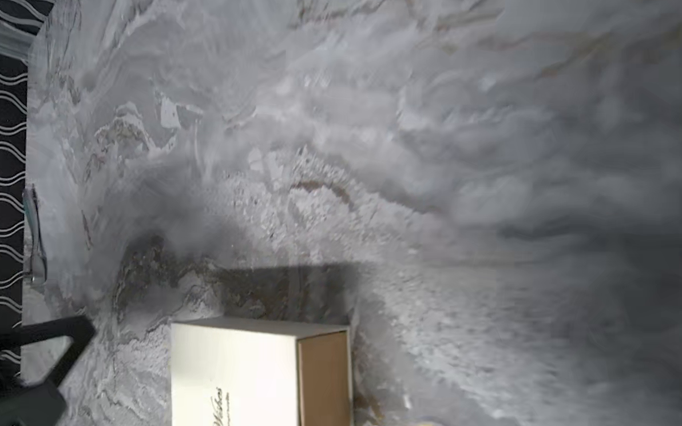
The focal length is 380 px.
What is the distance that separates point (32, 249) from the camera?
50.3 centimetres

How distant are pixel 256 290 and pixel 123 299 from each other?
175 mm

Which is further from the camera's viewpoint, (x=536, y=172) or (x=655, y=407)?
(x=536, y=172)

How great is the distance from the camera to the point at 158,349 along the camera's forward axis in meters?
0.261

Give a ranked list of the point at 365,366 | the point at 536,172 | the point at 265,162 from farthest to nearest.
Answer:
1. the point at 265,162
2. the point at 365,366
3. the point at 536,172

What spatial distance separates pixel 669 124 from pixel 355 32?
0.114 meters

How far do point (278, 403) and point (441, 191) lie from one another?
94mm

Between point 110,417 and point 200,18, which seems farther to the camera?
point 110,417

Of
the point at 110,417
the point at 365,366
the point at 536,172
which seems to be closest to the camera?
the point at 536,172

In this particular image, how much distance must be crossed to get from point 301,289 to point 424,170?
7.6 centimetres

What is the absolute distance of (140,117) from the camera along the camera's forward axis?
307 millimetres

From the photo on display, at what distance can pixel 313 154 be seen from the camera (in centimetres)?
18.8

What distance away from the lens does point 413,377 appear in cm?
14.6

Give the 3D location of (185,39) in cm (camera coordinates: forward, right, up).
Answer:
(27.1, -11.2, 11.4)

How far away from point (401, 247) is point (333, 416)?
0.222ft

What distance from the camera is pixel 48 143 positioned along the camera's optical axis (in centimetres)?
47.8

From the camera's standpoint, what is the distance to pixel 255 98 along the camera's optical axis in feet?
0.714

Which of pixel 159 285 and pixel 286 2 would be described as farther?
pixel 159 285

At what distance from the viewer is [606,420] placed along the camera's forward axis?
0.114 meters

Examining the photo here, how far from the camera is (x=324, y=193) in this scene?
181 mm

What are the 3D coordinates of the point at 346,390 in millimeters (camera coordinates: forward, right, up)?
(155, 2, -69)

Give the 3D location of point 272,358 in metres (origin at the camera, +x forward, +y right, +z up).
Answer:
(0.139, -0.027, -0.052)

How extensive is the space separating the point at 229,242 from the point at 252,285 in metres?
0.031
